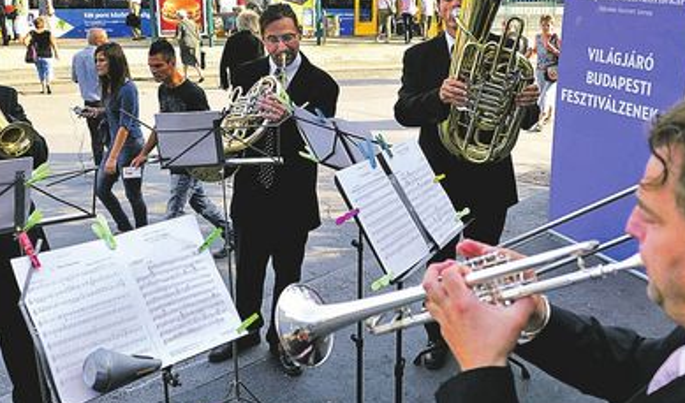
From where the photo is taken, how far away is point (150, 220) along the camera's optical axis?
299 inches

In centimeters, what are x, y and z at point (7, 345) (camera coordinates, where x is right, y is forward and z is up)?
(-182, 399, -78)

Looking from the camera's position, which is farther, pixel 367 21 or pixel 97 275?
pixel 367 21

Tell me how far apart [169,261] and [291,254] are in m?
1.92

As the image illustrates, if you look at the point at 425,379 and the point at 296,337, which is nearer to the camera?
the point at 296,337

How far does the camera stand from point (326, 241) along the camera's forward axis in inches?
275

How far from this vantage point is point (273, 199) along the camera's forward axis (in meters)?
4.51

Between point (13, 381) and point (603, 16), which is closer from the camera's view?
point (13, 381)

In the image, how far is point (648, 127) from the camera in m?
1.52

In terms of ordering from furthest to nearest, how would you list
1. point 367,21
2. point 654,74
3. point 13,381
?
point 367,21 > point 654,74 > point 13,381

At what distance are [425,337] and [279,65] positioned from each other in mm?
2085

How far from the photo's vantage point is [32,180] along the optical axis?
3111 mm

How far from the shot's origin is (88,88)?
27.5ft

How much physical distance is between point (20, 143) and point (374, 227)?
2033 mm

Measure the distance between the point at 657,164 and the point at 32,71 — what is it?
18.7 meters

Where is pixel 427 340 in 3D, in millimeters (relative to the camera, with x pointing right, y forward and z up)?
(574, 4946, -943)

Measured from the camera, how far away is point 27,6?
70.5 ft

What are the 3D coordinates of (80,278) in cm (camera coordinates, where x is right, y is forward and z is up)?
(-90, 252, -27)

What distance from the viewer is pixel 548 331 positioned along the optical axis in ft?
6.63

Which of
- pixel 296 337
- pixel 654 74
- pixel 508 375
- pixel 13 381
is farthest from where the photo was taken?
pixel 654 74

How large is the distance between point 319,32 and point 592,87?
18.3 m

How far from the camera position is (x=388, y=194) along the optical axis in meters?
2.99

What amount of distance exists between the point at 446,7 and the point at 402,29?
2202 centimetres
